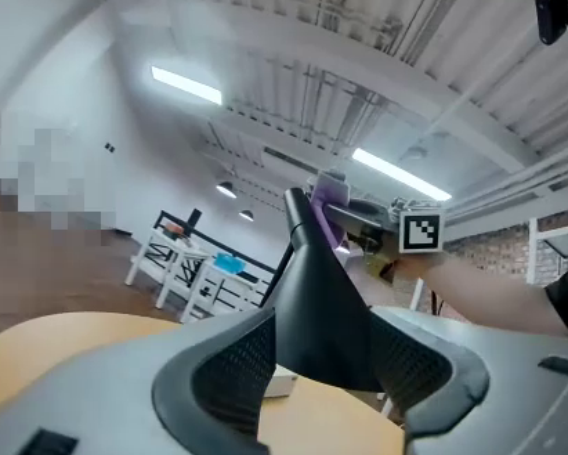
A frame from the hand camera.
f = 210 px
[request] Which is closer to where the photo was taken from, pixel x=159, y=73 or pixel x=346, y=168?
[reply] Pixel x=159, y=73.
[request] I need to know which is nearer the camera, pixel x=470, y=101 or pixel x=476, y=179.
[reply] Pixel x=470, y=101.
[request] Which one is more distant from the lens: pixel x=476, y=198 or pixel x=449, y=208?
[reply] Pixel x=449, y=208.
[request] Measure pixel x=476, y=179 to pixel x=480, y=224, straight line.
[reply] ~63 centimeters.
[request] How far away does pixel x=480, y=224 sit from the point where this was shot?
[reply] ~202 centimeters.
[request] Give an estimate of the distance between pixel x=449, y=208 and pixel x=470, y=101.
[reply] ~151 centimeters.
